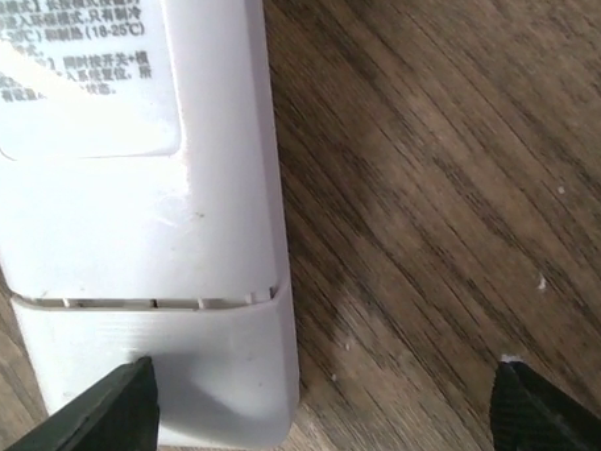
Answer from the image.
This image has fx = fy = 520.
[request] depth of the spot at pixel [527, 53]
Answer in centimetres. Format: JSON
[reply] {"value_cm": 9.5}
[request] depth from camera for the spot at pixel [30, 446]
Answer in centimetres. Format: JSON
[reply] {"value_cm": 6.7}
[request] is the camera less than 20cm away from the spot at pixel [349, 33]
Format: JSON
[reply] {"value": true}
[request] quick q: the spot at pixel [181, 110] under 20cm from the cam? Format: JSON
[reply] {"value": true}
